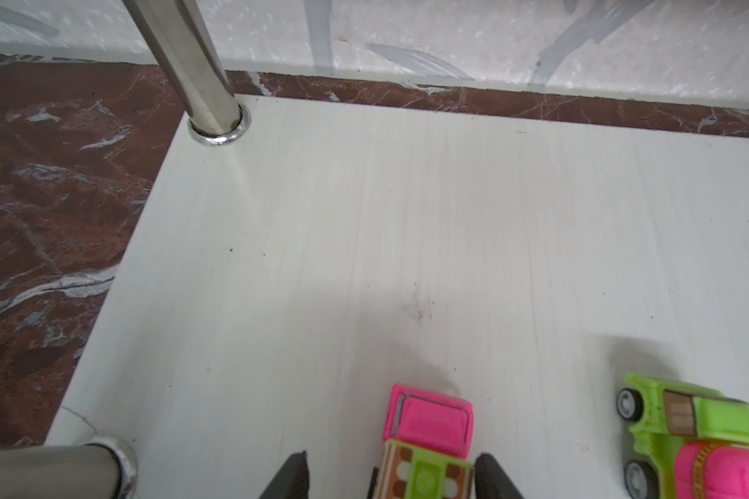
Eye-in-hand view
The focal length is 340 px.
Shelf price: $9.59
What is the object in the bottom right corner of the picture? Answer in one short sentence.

It is a toy vehicle.

Is my end effector aligned on the pink-and-green car at (695, 472) inside 4 cm?

no

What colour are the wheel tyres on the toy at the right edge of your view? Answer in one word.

Black

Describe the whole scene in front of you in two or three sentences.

I see a pale shelf-like board with metal poles at its left corners, set above a reddish-brown marbled surface. Two bright pink and green toy vehicles sit on the board, one near the bottom middle and one at the lower right. A whitish wall with grey streaks runs along the back.

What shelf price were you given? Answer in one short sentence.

The shelf price is $9.59.

